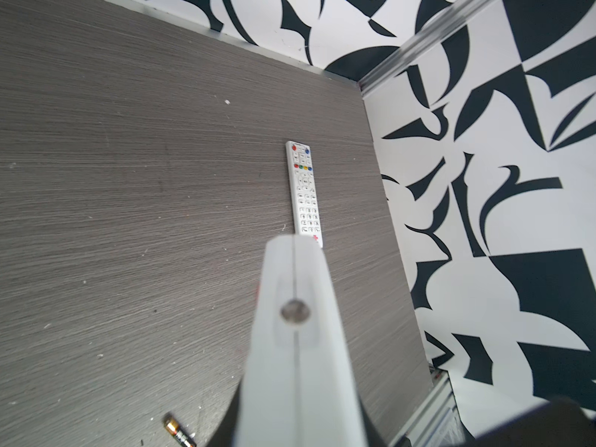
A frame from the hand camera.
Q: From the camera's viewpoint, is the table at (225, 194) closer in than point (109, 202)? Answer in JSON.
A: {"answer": false}
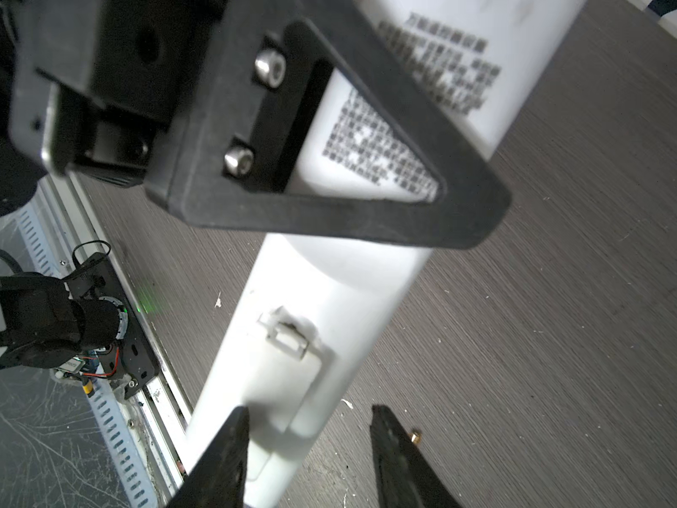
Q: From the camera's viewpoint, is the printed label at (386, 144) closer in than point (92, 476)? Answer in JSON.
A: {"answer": true}
